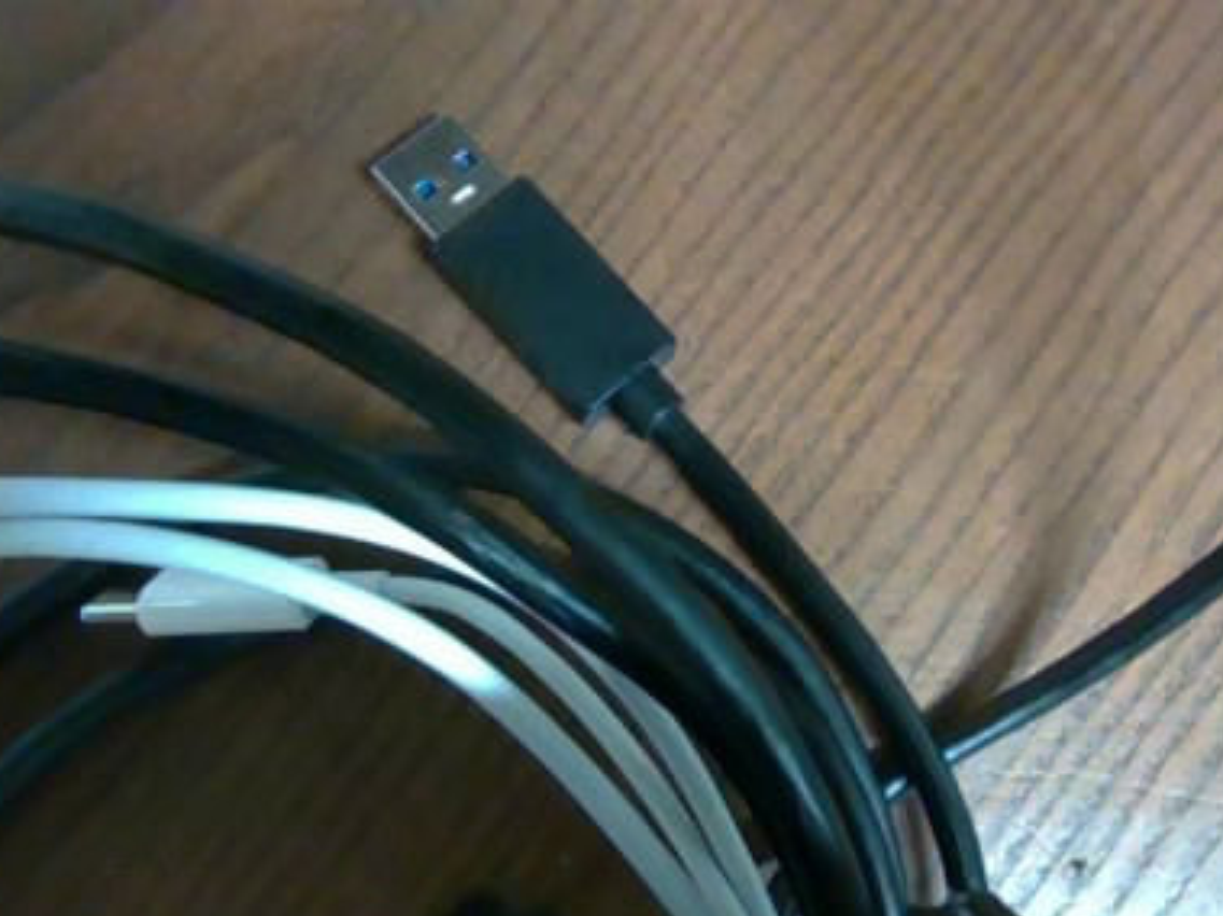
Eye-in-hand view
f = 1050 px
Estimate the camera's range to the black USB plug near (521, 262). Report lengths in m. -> 0.127
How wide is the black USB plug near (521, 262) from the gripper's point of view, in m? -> 0.016
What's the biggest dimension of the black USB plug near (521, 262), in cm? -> 4.7
